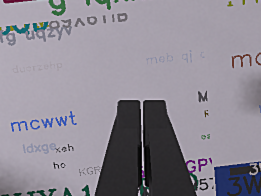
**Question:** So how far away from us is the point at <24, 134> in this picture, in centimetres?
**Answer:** 19.6 centimetres

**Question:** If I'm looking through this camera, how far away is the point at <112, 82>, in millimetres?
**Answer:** 189 millimetres

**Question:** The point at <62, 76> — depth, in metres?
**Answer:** 0.187 metres

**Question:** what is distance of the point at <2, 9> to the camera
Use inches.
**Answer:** 7.0 inches

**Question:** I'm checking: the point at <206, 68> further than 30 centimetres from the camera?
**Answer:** nope

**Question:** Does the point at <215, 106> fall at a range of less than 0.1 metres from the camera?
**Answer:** nope

